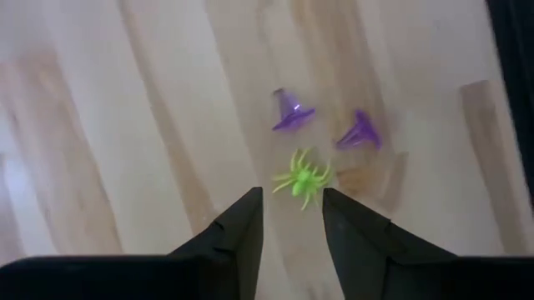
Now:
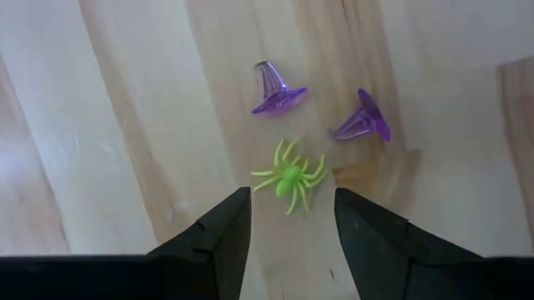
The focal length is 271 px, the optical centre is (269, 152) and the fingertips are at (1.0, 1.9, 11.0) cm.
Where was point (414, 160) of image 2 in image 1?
[401, 162]
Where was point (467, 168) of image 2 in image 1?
[443, 167]
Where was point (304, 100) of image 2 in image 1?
[314, 118]
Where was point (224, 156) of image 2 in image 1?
[249, 165]
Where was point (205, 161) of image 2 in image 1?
[234, 169]
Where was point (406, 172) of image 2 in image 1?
[396, 172]
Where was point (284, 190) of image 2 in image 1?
[299, 190]
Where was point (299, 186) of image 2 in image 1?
[311, 186]
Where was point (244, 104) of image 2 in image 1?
[265, 122]
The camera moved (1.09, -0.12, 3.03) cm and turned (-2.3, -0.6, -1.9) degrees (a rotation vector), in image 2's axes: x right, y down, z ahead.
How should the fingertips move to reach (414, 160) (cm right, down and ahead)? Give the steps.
Match in image 1: (401, 162)
Lens distortion: small
Without the rotation = (401, 162) rotated by (2.3, 0.6, 1.9) degrees = (404, 156)
Parallax in x = 404 - 414 = -10 px
Pixels from centre = 404 - 269 = 135 px
Depth = (focal length × move right - pixels from centre × move ahead) / parallax = (271 × 1.09 - 135 × 3.03) / (-10) = (295.39 - 409.05) / (-10) = -113.66 / (-10) = 11.4 cm
Right of the camera = (x - centre x) × depth / focal length = (414 - 269) × 11.4 / 271 = 6.1 cm
Down from the camera = (y - centre y) × depth / focal length = (160 - 152) × 11.4 / 271 = 0.3 cm
From the fingertips = (right, down, depth) - fingertips = (6.1, 0.3, 11.4) - (1.0, 1.9, 11.0) = (5.1, -1.6, 0.4) cm
Would the fingertips close on that exact spot? no
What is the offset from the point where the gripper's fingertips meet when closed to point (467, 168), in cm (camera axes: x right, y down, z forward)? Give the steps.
Match in image 1: (443, 167)
Lens distortion: small
Without the rotation = (443, 167) rotated by (2.3, 0.6, 1.9) degrees = (446, 162)
Parallax in x = 446 - 467 = -21 px
Pixels from centre = 446 - 269 = 177 px
Depth = (focal length × move right - pixels from centre × move ahead) / parallax = (271 × 1.09 - 177 × 3.03) / (-21) = (295.39 - 536.31) / (-21) = -240.92 / (-21) = 11.5 cm
Right of the camera = (x - centre x) × depth / focal length = (467 - 269) × 11.5 / 271 = 8.4 cm
Down from the camera = (y - centre y) × depth / focal length = (168 - 152) × 11.5 / 271 = 0.7 cm
From the fingertips = (right, down, depth) - fingertips = (8.4, 0.7, 11.5) - (1.0, 1.9, 11.0) = (7.4, -1.2, 0.5) cm
Would the fingertips close on that exact spot? no
